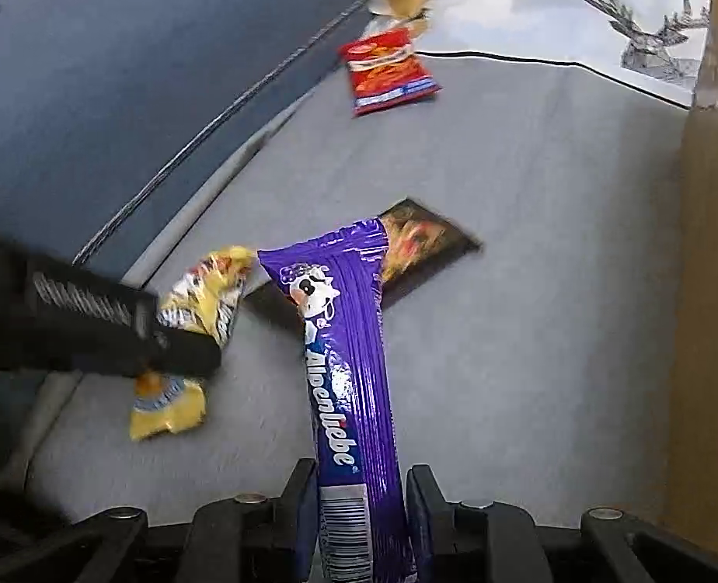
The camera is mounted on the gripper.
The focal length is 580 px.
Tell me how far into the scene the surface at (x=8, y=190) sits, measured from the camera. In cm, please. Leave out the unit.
23.6
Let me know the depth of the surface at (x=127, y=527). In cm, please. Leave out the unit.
8.1
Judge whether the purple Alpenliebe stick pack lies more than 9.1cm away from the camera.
yes
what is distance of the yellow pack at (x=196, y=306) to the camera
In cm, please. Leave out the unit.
23.4
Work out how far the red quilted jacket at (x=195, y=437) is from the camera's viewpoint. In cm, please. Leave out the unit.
not in this picture
